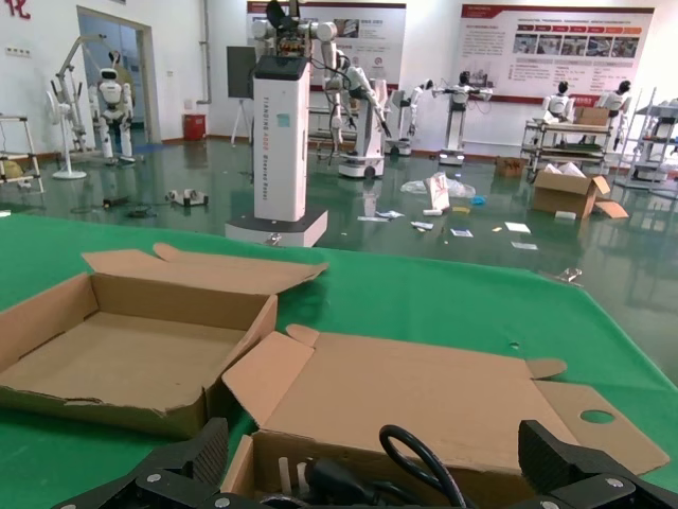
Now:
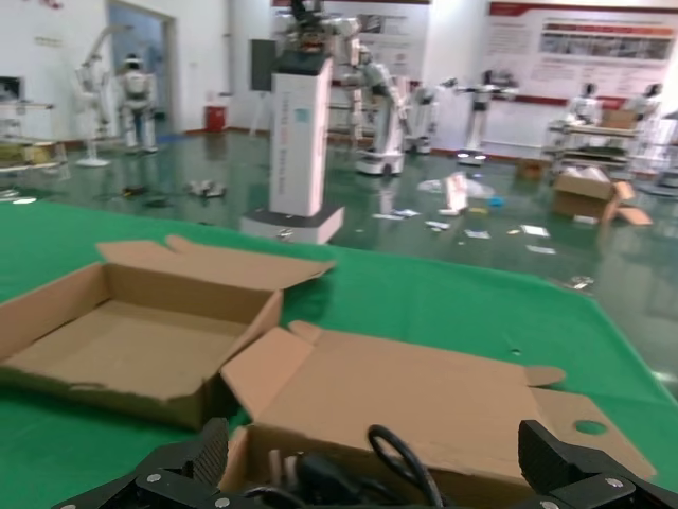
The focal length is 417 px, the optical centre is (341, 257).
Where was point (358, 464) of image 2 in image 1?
[369, 467]
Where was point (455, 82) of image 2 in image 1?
[432, 83]
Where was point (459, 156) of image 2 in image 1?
[440, 156]
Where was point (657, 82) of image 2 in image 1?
[627, 79]
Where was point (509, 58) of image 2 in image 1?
[484, 59]
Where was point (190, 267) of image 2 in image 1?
[180, 275]
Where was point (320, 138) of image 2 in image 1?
[302, 142]
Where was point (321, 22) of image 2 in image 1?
[300, 27]
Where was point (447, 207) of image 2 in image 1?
[431, 207]
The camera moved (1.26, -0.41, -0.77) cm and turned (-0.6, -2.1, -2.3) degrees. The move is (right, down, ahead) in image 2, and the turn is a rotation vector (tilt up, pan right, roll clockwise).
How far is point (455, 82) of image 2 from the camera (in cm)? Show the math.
Same point in image 1: (432, 83)
Lens distortion: small
Corrected for the turn = (432, 83) rotated by (0.6, 2.1, 2.3) degrees = (456, 80)
Parallax in y = 80 - 82 = -2 px, too small to triangulate
Estimated depth ≈ 643.3 cm
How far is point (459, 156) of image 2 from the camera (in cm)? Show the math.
Same point in image 1: (440, 156)
Lens distortion: small
Corrected for the turn = (440, 156) rotated by (0.6, 2.1, 2.3) degrees = (461, 155)
Parallax in x = 461 - 459 = 2 px, too small to triangulate
Estimated depth ≈ 671.6 cm
